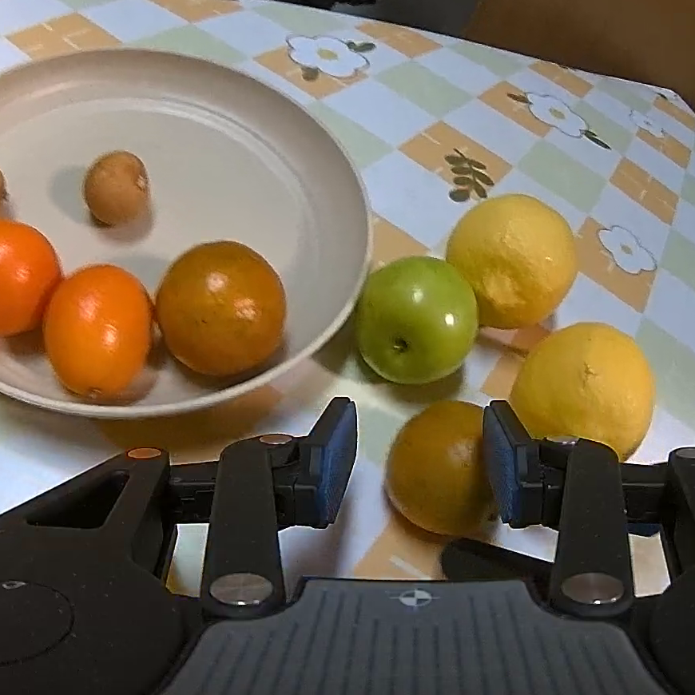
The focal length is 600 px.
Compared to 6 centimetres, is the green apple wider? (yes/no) No.
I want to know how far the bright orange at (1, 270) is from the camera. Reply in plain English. The camera sees the bright orange at (1, 270) at a depth of 15.3 centimetres.
